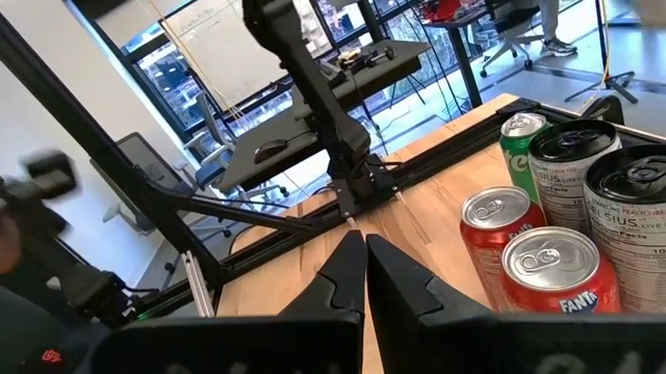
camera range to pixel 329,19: 2.949 m
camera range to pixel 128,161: 0.592 m
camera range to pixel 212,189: 2.817 m
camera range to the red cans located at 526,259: 0.220 m
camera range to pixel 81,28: 2.780 m
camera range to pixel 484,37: 3.073 m
